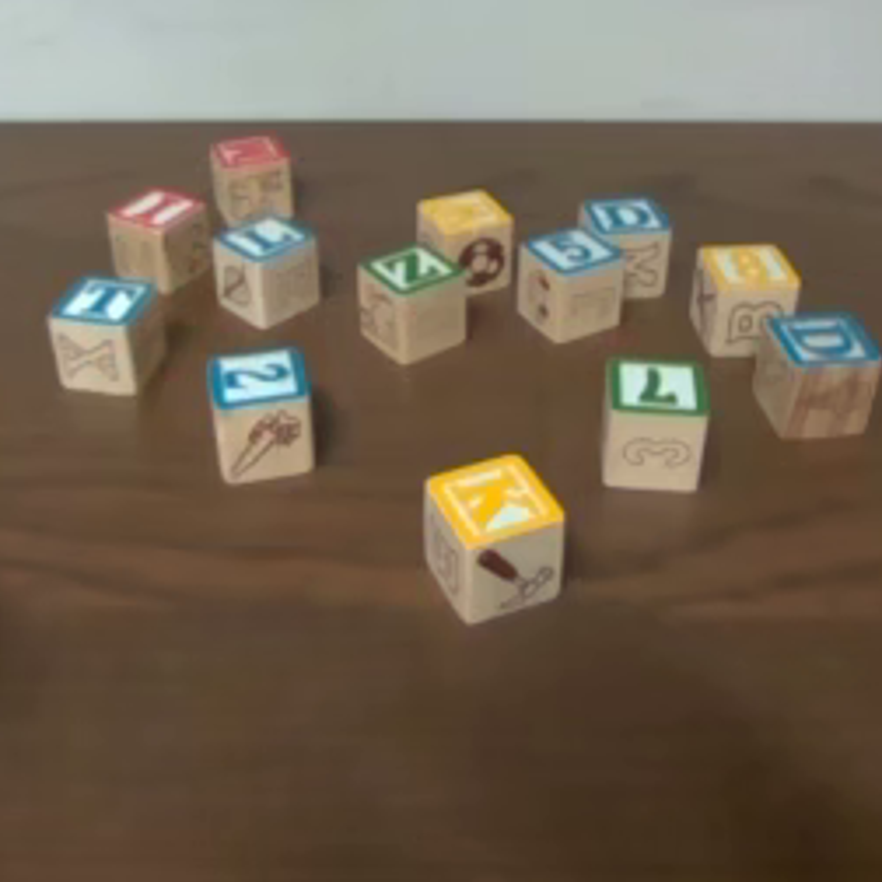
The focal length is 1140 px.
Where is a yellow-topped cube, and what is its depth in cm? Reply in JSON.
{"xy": [491, 540], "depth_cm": 30.1}
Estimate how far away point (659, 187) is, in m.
0.548
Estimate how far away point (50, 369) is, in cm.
42.2
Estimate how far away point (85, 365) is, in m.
0.401
